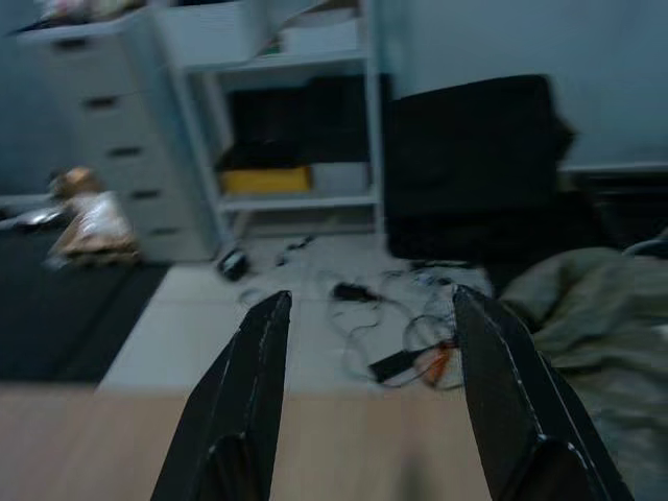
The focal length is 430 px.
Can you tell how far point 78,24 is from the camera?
43 in
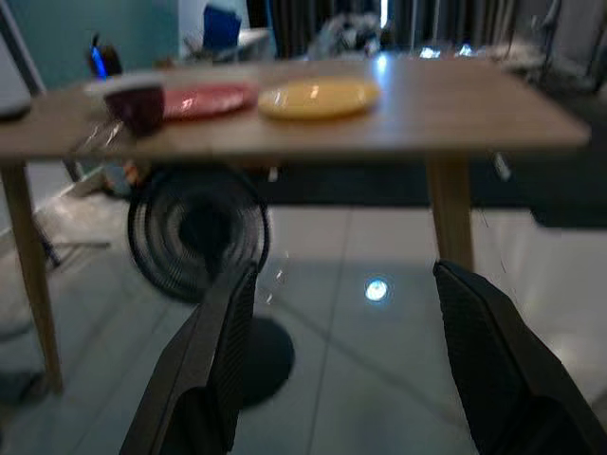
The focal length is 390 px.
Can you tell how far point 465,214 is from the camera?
24 in
